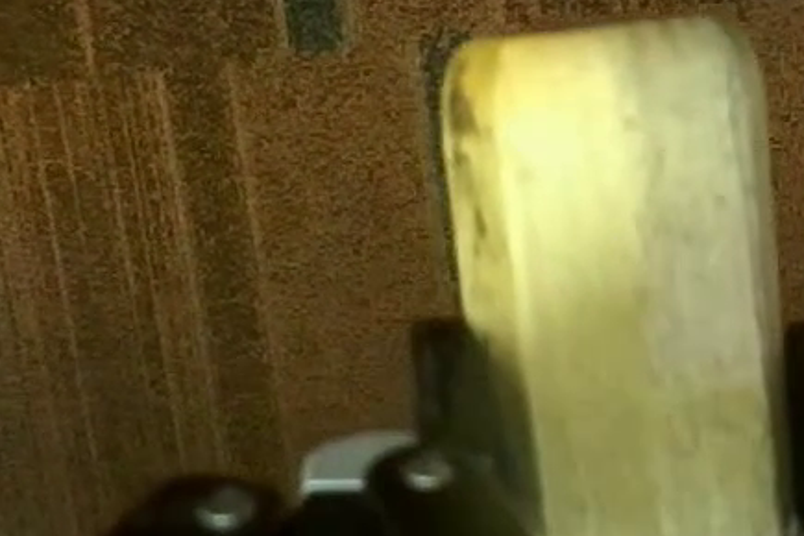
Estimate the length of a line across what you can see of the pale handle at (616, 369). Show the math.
Physical span ≈ 3.2 cm
Edges: (492, 379), (779, 356)
Apparent span = √((779 − 492)² + (379 − 356)²) = 288 px
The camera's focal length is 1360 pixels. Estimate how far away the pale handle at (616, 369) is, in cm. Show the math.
Distance from the camera = focal length × physical span ÷ apparent span = 1360 × 3.2 ÷ 288 = 15.1 cm
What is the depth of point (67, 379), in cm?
120.2
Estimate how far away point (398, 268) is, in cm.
107.4
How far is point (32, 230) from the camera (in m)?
1.181
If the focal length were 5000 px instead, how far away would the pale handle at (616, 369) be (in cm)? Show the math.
Distance from the camera = focal length × physical span ÷ apparent span = 5000 × 3.2 ÷ 288 = 55.6 cm
